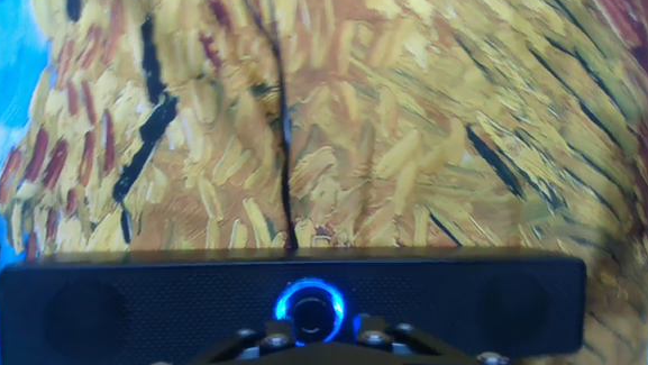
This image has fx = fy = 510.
> Pixel (174, 112) is how far from the camera? Tell me briefly.
Somewhere near 320 mm.
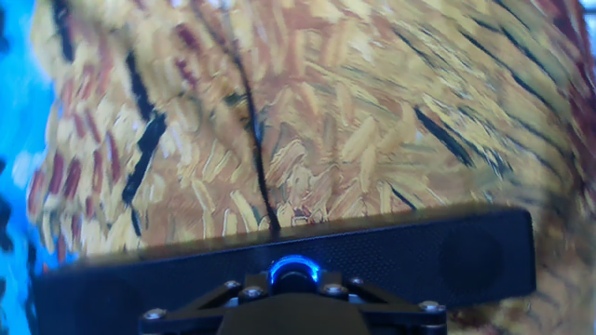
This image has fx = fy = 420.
> Pixel (535, 316) is how far from the camera? Tell me briefly.
Somewhere near 327 mm.
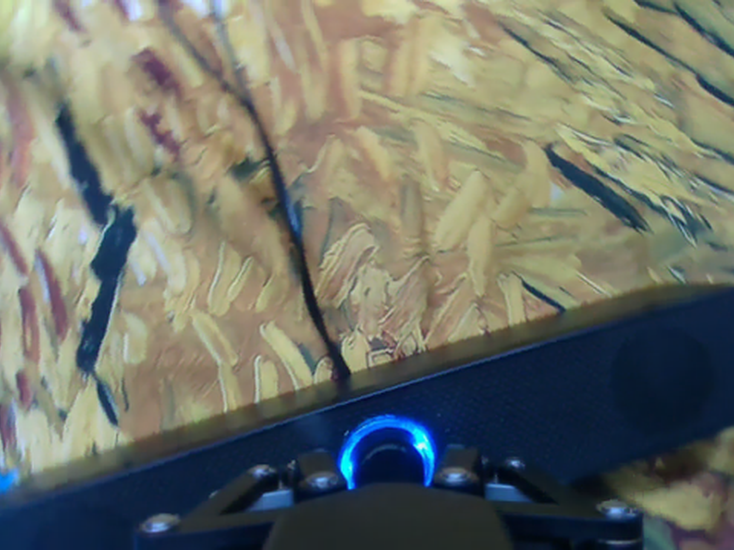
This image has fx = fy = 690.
> Pixel (569, 78) is how far from the camera? Tell me briefly.
Somewhere near 314 mm.
